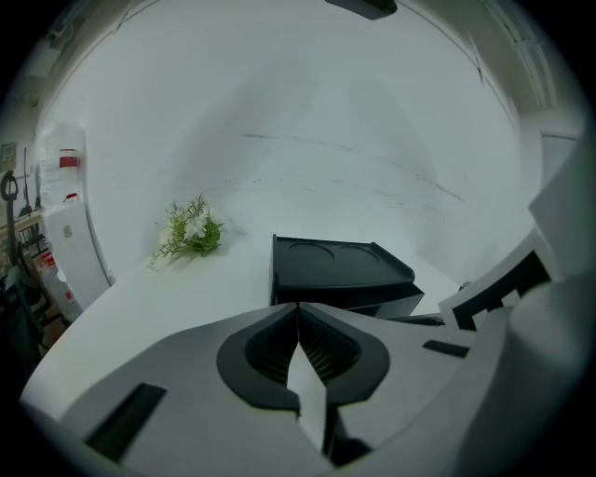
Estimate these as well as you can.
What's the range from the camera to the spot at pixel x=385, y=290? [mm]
179
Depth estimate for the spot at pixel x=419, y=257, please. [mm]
470
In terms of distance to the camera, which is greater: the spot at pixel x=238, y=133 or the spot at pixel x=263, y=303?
spot at pixel x=238, y=133
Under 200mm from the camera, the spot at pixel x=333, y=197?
No
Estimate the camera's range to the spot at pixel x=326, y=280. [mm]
171
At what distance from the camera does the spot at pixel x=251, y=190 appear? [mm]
382
